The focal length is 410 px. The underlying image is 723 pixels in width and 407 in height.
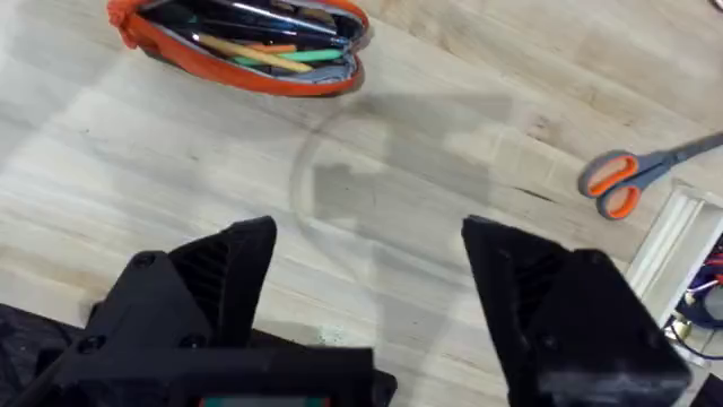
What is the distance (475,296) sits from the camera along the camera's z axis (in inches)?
19.97

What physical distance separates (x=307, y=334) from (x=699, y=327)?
0.500 metres

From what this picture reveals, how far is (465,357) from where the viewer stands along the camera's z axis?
0.524 meters

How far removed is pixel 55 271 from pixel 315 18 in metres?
0.399

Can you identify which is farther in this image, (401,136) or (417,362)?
(417,362)

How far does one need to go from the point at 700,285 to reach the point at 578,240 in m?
0.164

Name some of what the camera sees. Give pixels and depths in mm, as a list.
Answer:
- pale wooden counter (429, 170): 470 mm
- orange pouch (243, 70): 361 mm
- white tray (667, 242): 498 mm

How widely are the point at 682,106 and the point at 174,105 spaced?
0.568 meters

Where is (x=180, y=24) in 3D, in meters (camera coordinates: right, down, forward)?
(-0.171, -0.159, 0.379)

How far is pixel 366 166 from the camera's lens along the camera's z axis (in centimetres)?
46.4

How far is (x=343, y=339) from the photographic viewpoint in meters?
0.506

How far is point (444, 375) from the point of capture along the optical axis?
0.528 m

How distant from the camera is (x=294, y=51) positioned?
405 mm

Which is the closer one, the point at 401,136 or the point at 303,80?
the point at 303,80

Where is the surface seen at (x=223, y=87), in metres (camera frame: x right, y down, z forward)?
(-0.152, -0.116, 0.437)

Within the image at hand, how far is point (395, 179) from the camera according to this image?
0.470 meters

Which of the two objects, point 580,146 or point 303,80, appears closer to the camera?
point 303,80

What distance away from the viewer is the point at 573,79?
1.508 feet
